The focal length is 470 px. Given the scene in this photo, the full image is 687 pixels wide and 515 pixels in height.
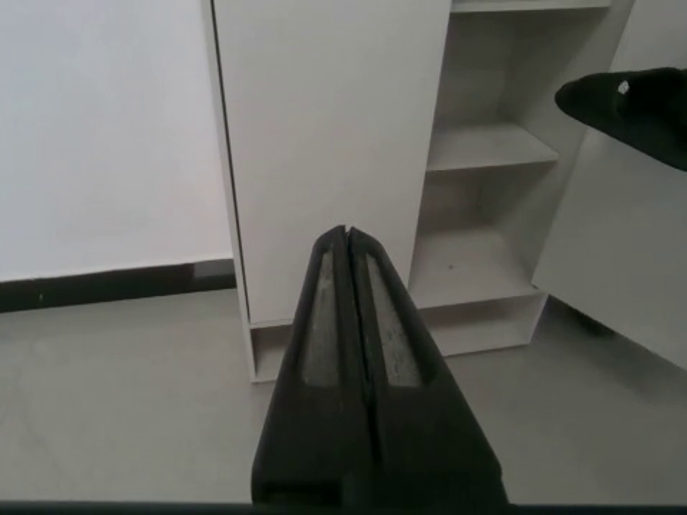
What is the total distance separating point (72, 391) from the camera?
637 mm

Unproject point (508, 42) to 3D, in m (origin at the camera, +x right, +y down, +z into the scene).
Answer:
(0.239, -0.314, 0.695)

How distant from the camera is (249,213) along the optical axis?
19.67 inches

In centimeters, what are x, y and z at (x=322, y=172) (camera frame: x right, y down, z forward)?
(-2.4, -9.1, 49.6)

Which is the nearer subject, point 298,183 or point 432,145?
point 298,183

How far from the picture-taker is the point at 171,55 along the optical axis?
23.79 inches

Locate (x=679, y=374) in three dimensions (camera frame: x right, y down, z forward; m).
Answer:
(0.522, 0.183, 0.753)

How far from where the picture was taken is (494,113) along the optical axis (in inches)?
29.72

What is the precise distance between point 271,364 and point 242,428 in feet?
0.330

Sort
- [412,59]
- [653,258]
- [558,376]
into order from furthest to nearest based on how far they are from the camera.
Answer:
1. [558,376]
2. [653,258]
3. [412,59]

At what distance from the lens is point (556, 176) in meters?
0.629

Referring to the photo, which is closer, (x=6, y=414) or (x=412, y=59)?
(x=412, y=59)

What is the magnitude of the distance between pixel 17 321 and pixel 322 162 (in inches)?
23.41

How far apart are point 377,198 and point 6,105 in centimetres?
50.9

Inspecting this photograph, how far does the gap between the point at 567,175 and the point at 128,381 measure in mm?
668

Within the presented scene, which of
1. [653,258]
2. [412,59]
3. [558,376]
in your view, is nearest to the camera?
[412,59]

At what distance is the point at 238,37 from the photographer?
398mm

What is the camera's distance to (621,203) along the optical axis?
1.847ft

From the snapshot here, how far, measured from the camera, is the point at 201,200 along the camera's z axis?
2.361 ft

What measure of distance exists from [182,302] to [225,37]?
1.616 ft

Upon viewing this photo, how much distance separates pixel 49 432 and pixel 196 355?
0.220m

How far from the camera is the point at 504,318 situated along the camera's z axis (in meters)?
0.788

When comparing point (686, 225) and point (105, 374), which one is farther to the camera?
point (105, 374)
